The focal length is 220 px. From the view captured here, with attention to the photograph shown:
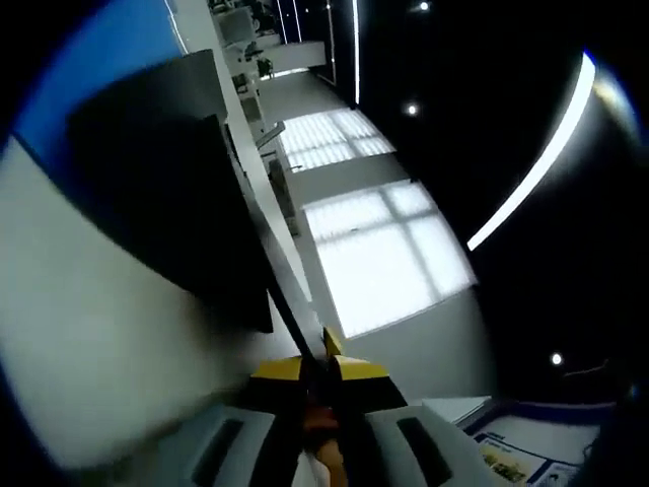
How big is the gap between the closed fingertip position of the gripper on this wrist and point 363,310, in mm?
2166

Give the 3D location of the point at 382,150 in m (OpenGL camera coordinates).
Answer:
(1.053, 1.844, -3.270)

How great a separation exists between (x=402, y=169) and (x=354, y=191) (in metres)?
0.932

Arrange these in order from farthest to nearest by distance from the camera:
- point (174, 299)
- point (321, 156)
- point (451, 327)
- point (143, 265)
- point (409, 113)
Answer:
point (321, 156)
point (409, 113)
point (451, 327)
point (174, 299)
point (143, 265)

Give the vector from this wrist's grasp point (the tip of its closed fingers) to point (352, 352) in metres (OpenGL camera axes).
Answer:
(0.309, -0.906, -1.871)

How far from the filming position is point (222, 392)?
11.5 centimetres

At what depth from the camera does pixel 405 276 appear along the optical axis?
229.5 cm

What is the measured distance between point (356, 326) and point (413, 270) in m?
0.916

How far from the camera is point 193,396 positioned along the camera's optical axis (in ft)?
0.280

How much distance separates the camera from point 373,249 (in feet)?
8.161

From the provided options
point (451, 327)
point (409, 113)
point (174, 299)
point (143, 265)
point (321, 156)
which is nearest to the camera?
point (143, 265)

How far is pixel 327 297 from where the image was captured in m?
2.282

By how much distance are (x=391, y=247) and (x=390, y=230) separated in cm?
23.1

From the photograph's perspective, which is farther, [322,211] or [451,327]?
[322,211]

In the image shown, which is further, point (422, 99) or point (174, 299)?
point (422, 99)

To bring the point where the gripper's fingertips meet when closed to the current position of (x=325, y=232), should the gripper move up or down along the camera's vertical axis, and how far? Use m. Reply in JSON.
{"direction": "up", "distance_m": 0.354}

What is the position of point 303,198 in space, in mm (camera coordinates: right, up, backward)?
(-255, 827, -2919)

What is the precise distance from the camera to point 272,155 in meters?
3.460

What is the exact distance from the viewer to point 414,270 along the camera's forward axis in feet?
7.590

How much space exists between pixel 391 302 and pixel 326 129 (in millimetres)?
3436

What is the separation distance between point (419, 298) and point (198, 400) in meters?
2.401

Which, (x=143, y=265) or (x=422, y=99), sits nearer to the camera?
(x=143, y=265)

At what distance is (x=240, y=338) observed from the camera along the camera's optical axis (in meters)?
0.181

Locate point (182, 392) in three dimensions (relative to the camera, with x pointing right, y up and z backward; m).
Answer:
(-0.074, -0.072, -0.079)

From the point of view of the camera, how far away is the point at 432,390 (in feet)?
5.503

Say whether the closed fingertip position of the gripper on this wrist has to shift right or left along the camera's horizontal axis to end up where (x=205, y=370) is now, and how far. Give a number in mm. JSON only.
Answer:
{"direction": "left", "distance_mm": 73}

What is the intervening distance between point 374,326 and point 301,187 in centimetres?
214.7
